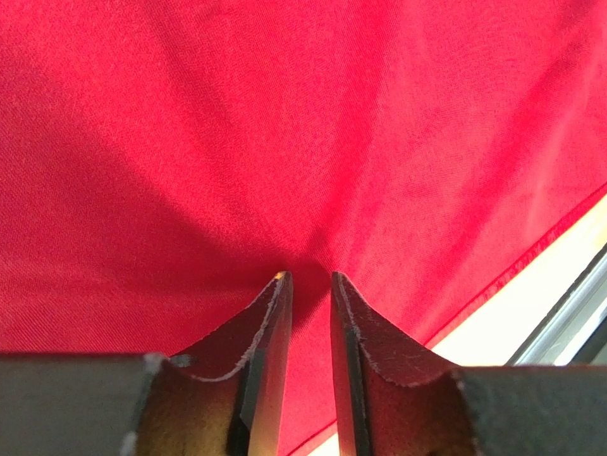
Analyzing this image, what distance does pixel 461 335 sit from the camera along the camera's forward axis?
204 millimetres

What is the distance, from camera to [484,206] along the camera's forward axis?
7.49 inches

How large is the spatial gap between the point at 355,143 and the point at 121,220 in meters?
0.09

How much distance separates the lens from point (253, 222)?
14.4 centimetres

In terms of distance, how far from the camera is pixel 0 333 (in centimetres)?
12.3

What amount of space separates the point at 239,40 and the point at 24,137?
2.62 inches

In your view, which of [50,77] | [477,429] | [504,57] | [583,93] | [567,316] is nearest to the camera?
[477,429]

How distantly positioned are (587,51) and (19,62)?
0.23 metres

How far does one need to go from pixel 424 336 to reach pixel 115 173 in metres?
0.15

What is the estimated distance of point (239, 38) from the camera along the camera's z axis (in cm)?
12.6

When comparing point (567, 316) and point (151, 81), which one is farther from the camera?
point (567, 316)

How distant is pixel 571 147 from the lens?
0.21m

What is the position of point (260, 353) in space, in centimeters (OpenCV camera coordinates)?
(-0.8, 2.4, 7.9)

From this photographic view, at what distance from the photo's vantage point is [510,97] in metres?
0.18

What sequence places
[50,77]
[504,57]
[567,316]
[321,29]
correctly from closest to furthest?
1. [50,77]
2. [321,29]
3. [504,57]
4. [567,316]

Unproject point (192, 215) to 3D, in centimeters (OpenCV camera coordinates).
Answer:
(-3.6, -0.4, 13.5)

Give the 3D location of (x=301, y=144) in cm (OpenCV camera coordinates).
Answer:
(-0.1, -2.9, 14.5)

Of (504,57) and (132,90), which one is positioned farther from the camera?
(504,57)

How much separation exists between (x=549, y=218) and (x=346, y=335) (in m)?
0.18

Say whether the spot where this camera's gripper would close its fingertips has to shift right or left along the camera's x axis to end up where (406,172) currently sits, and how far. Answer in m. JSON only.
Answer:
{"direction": "right", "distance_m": 0.040}

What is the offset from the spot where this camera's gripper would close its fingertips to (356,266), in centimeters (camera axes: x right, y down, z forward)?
(2.0, -0.4, 2.0)

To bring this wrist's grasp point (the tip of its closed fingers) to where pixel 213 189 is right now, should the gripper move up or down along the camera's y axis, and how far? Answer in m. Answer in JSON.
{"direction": "up", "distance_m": 0.033}

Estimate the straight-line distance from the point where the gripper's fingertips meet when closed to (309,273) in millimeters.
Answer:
12

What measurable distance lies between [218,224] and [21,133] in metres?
0.06

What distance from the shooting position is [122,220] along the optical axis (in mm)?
127

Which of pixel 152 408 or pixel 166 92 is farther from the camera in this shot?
pixel 166 92

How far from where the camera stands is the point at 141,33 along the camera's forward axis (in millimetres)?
115
